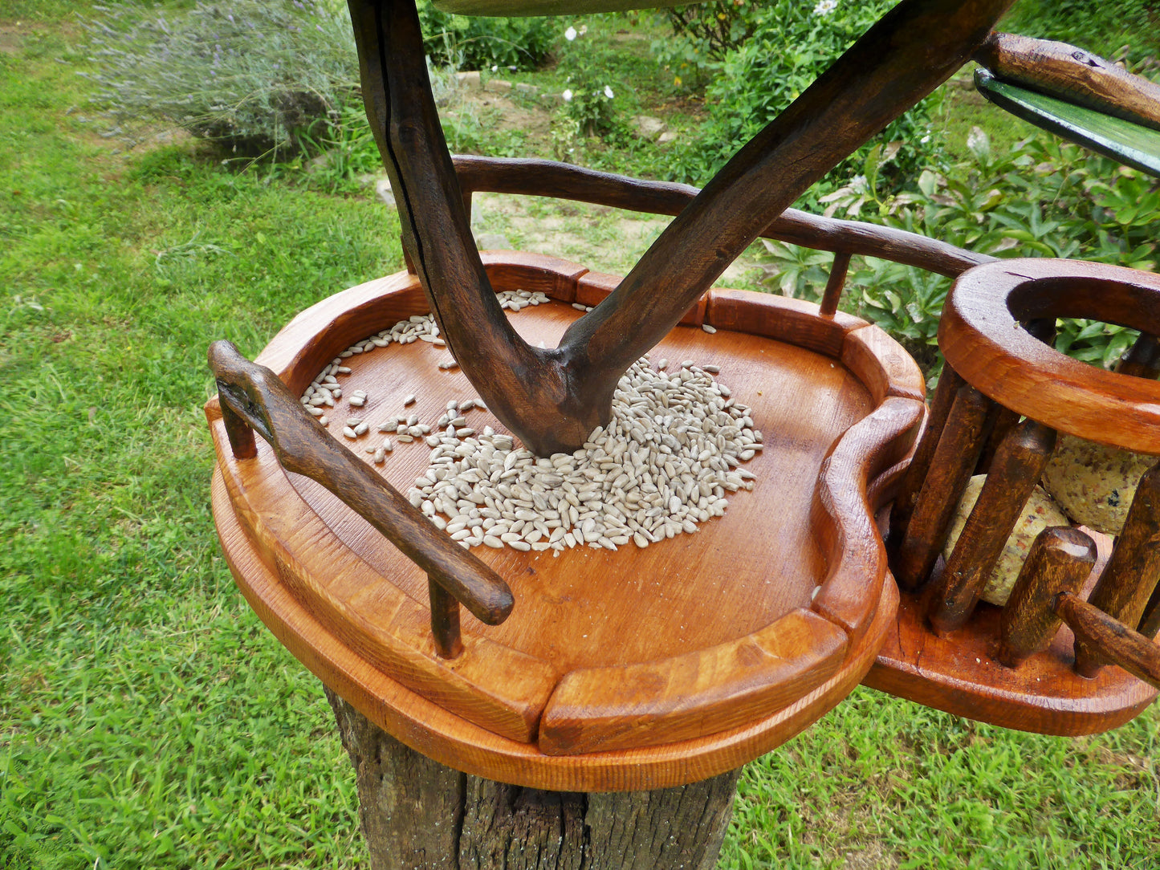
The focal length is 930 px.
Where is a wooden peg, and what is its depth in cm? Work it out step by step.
Position in the image: (991, 522)
Endpoints: (938, 631), (1039, 424)
Span in pixels = sqrt((1039 - 938)^2 + (631 - 424)^2) = 230 px
Actual span ≈ 11.1 cm
Distance = focal length * actual span / span in pixels = 930 * 11.1 / 230 = 44.9 cm
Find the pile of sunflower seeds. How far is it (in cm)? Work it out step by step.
Position in the image: (580, 486)
Endpoints: (309, 409), (750, 458)
Span in pixels = sqrt((750 - 309)^2 + (458 - 409)^2) = 444 px
Actual span ≈ 28.0 cm
Distance = focal length * actual span / span in pixels = 930 * 28.0 / 444 = 58.6 cm
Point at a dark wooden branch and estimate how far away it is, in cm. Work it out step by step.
Position in the image: (680, 196)
Endpoints: (453, 159), (986, 261)
Span in pixels = sqrt((986 - 453)^2 + (261 - 159)^2) = 543 px
Actual span ≈ 37.9 cm
Distance = focal length * actual span / span in pixels = 930 * 37.9 / 543 = 64.9 cm
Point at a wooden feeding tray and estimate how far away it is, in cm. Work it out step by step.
Position in the image: (596, 611)
Endpoints: (236, 577), (873, 536)
Span in pixels = sqrt((873 - 236)^2 + (577 - 536)^2) = 638 px
Actual span ≈ 33.5 cm
Distance = focal length * actual span / span in pixels = 930 * 33.5 / 638 = 48.8 cm
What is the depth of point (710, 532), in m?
0.549
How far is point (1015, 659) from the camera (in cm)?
47.7
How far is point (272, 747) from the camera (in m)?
0.817
